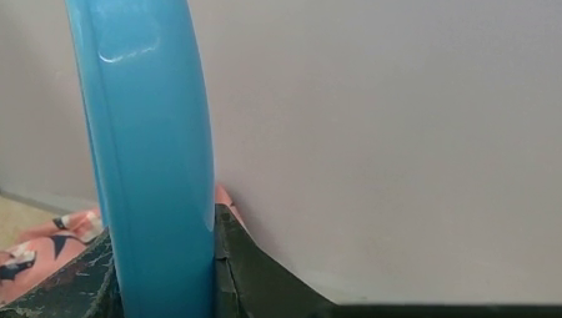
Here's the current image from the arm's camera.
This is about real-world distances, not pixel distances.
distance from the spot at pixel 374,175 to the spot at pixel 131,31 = 55.7 centimetres
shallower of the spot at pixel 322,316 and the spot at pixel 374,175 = the spot at pixel 322,316
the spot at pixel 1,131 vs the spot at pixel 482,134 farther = the spot at pixel 1,131
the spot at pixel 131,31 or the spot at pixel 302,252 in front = the spot at pixel 131,31
